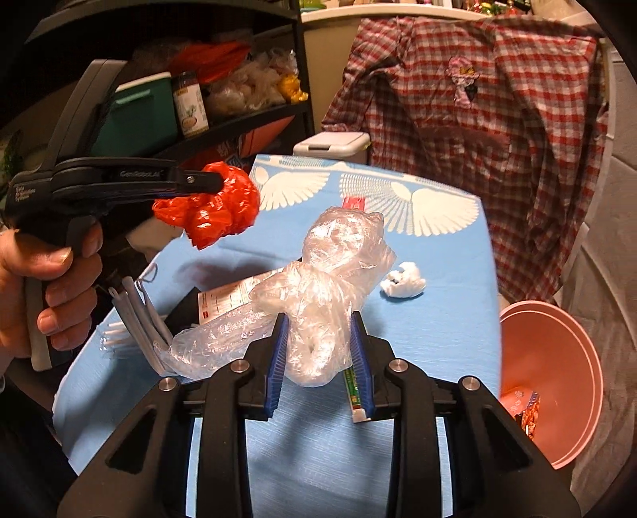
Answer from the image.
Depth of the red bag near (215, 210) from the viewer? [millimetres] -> about 186 mm
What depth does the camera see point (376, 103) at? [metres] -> about 0.65 m
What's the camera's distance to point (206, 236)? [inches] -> about 7 in
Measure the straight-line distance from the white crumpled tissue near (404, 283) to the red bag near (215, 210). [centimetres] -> about 19 cm
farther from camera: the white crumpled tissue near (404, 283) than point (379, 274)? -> yes
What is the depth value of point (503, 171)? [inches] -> about 18 in
